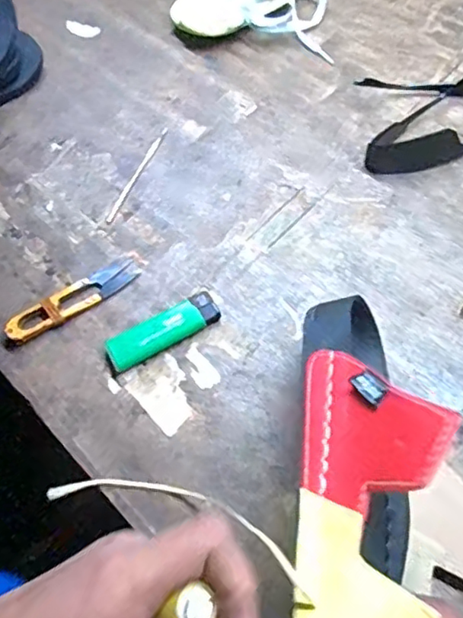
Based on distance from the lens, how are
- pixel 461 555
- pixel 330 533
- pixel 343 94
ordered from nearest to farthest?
pixel 330 533, pixel 461 555, pixel 343 94

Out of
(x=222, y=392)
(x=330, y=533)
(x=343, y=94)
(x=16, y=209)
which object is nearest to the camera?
(x=330, y=533)

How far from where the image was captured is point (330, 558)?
265mm

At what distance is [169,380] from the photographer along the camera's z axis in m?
0.399

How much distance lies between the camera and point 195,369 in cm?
40.2

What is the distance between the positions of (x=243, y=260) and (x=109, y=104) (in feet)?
0.660

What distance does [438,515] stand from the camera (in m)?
0.352

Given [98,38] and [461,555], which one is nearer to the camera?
[461,555]

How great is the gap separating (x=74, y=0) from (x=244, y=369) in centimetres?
42.6

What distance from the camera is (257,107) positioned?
0.506m

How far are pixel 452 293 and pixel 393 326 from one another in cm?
5.1

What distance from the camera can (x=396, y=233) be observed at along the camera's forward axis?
0.448 meters

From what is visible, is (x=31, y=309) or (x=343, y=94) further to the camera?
(x=343, y=94)

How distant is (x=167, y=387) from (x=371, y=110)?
297 millimetres

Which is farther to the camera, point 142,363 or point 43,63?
point 43,63

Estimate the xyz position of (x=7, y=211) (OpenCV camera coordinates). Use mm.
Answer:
(-183, -79, 457)

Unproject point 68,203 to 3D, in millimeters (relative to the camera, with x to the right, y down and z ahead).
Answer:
(-133, -85, 461)

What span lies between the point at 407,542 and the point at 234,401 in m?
0.123

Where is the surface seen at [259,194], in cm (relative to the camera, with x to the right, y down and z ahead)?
(2.2, -9.2, 46.6)

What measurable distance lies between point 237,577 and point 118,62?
45.6 centimetres

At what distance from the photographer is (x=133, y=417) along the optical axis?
387 mm

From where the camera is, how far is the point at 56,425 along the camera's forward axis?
1.253ft

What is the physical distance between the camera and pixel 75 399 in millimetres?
391
